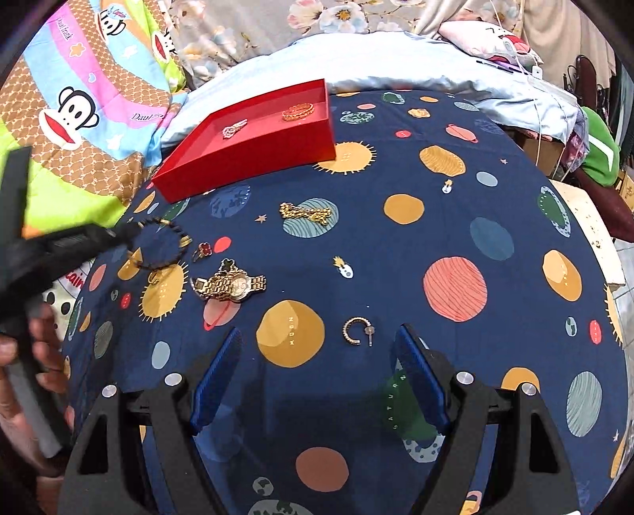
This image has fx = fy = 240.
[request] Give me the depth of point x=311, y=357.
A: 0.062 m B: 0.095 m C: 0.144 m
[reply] C
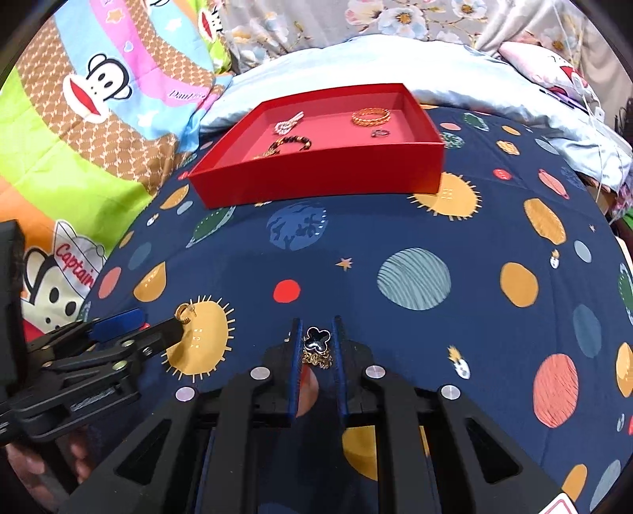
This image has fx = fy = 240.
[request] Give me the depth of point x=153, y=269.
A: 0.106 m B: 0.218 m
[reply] B
